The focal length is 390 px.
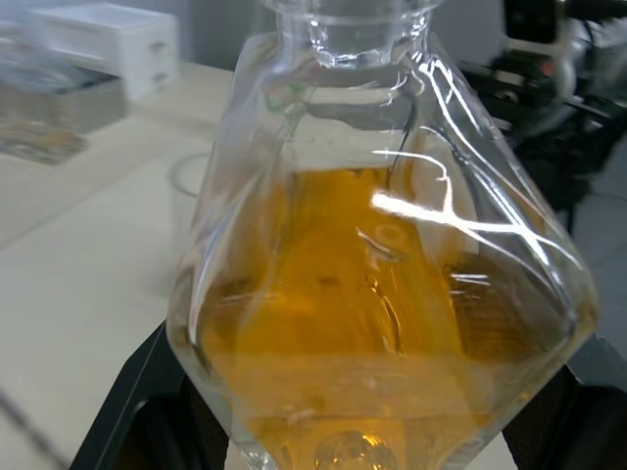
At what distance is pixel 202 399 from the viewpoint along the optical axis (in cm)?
6.1

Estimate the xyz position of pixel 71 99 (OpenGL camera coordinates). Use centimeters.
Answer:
(-27.8, 15.5, -44.5)

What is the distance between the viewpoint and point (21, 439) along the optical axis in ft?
0.62

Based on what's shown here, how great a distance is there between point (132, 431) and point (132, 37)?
2.078 ft

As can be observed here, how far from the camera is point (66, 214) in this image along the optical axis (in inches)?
13.64

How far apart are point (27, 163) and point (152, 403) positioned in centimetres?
45.3

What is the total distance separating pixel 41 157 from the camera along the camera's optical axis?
0.40 meters

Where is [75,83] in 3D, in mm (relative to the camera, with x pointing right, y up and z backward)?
(-301, 192, -491)

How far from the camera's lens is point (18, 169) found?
15.77 inches

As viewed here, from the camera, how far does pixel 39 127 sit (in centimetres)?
39.2

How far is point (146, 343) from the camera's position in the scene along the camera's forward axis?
0.240 ft

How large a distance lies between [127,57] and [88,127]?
146 millimetres

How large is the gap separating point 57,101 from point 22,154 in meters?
0.07

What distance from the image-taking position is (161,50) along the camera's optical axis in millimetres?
633

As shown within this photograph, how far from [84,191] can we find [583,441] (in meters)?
0.42

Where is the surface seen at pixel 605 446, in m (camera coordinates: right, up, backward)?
(0.045, -0.033, -0.060)

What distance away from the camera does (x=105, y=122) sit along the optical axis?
49.9cm
